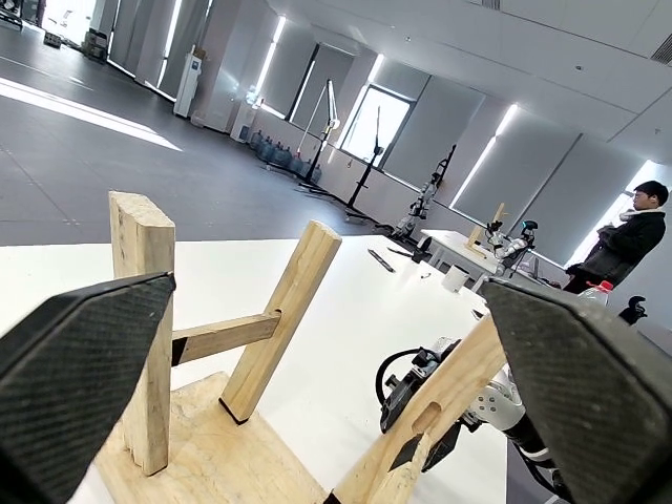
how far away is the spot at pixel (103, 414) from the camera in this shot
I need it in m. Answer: About 0.071 m.
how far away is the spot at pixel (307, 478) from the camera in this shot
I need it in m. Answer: About 0.295 m.
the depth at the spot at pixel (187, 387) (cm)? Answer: About 31.8 cm.
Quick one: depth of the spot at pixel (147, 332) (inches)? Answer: About 3.4 in.
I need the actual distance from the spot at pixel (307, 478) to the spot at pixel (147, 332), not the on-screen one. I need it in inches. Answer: About 10.8 in.
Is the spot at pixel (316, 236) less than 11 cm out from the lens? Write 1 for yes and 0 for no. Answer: 0
